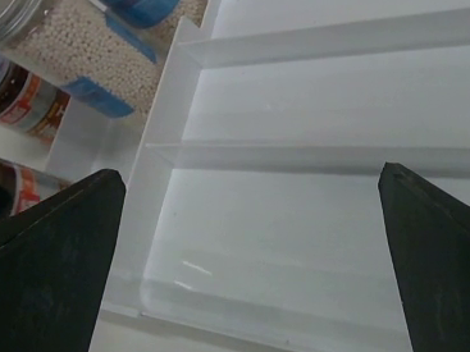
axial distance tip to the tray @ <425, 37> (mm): 144
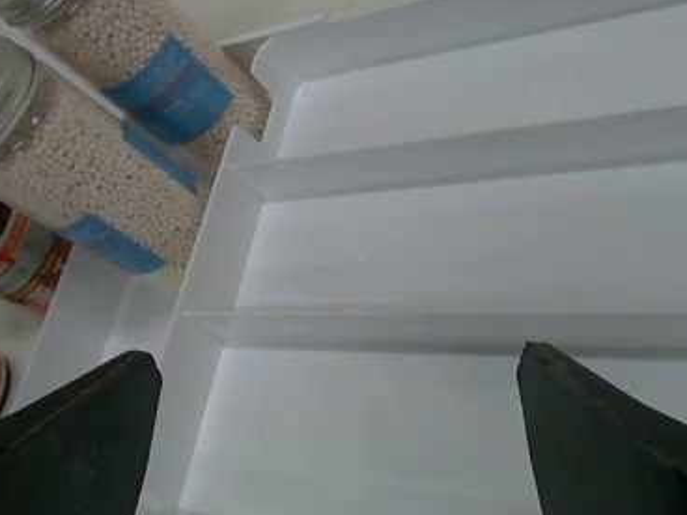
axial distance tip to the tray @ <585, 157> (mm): 147
